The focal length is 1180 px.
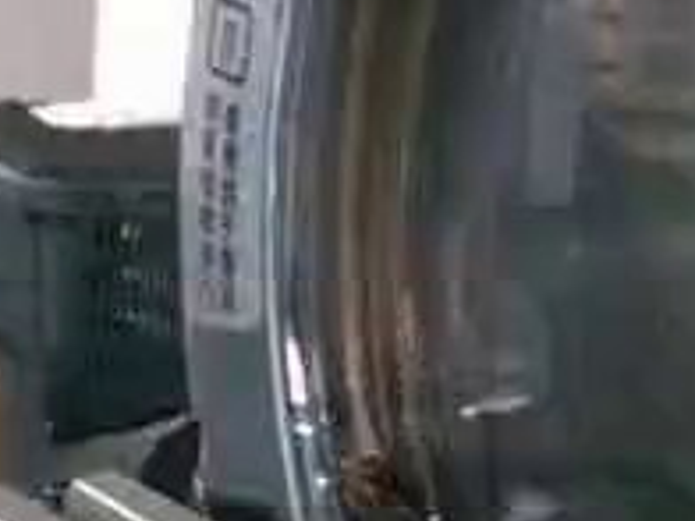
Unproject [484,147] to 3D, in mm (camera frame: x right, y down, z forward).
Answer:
(37, -31, 312)

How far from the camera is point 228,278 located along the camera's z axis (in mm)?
322

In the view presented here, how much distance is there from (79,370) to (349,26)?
1169 millimetres

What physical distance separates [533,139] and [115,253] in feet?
3.691

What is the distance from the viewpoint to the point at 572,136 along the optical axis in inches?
11.85

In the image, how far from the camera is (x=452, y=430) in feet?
1.069

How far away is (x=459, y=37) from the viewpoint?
0.306 metres

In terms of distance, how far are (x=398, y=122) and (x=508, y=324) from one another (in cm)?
6.2

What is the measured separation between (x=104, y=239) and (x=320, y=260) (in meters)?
1.094

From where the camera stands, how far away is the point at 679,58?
28.1 centimetres

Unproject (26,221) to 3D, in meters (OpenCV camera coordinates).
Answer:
(-0.364, -0.047, 1.358)

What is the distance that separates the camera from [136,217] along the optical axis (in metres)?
1.374

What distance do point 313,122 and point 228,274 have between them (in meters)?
0.049

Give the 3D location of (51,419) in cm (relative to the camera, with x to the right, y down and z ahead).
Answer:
(-34.5, 18.3, 141.6)

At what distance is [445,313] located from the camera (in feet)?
1.061

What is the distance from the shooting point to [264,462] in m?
0.319

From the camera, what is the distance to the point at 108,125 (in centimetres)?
146.4
